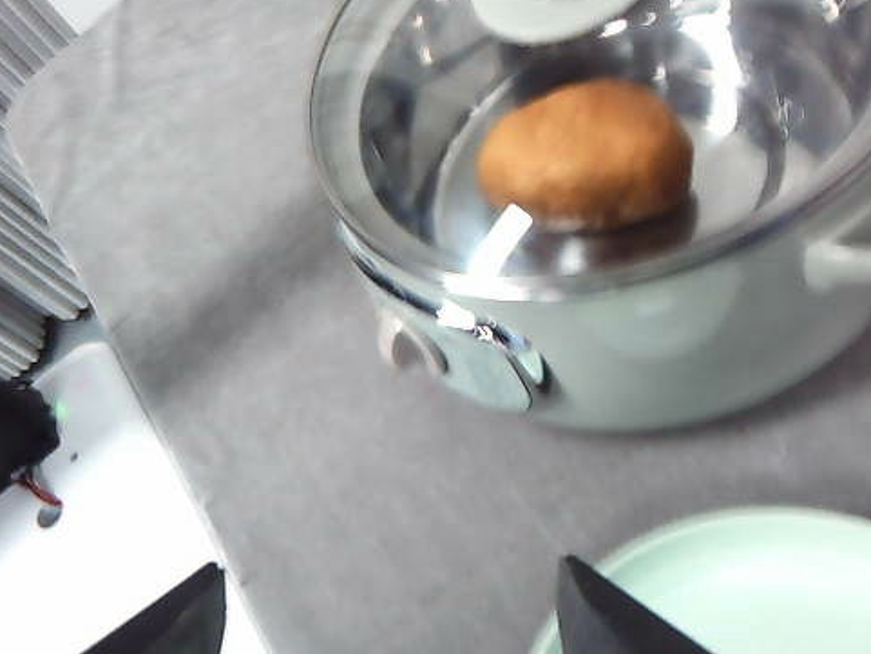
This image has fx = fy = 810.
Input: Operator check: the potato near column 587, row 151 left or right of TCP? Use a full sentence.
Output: The potato near column 587, row 151 lies to the gripper's right.
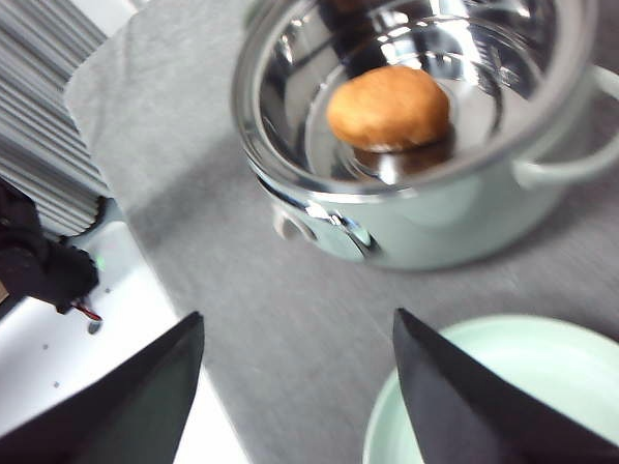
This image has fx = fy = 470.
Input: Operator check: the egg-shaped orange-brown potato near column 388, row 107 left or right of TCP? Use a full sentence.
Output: The egg-shaped orange-brown potato near column 388, row 107 lies to the gripper's right.
